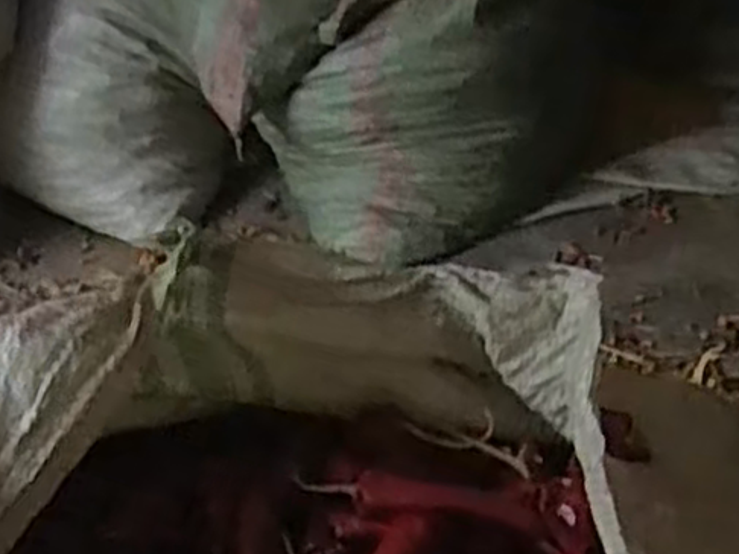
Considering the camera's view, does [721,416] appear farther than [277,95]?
No

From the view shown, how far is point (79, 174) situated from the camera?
187.8 cm

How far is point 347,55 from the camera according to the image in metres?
1.66

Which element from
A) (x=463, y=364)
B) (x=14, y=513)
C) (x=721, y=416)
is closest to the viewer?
(x=14, y=513)

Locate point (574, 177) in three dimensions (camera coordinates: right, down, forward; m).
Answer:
(0.338, -0.164, 1.790)

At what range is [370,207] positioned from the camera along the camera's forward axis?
1.72m

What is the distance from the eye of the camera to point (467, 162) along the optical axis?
5.552 feet

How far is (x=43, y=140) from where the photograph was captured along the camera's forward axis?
6.086 feet

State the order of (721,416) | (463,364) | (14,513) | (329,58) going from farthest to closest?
(329,58) > (463,364) > (721,416) > (14,513)

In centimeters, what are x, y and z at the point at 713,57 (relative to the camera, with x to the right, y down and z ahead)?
(69.8, -44.4, 220.2)

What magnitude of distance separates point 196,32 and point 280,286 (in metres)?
1.23

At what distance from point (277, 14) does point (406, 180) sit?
0.32 m

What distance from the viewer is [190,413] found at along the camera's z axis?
0.53m

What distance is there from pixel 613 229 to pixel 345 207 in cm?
43.2

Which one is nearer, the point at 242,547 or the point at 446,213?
the point at 242,547

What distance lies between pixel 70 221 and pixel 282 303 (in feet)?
4.82

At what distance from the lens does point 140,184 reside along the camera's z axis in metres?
1.92

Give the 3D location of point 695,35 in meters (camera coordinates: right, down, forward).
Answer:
(0.656, -0.483, 2.190)

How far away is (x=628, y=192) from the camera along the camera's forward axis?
1.83 m

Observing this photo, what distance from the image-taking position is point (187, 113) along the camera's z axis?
75.99 inches

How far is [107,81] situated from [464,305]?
142.7 centimetres

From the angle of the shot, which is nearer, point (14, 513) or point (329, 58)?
point (14, 513)

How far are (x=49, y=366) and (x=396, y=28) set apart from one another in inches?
49.07
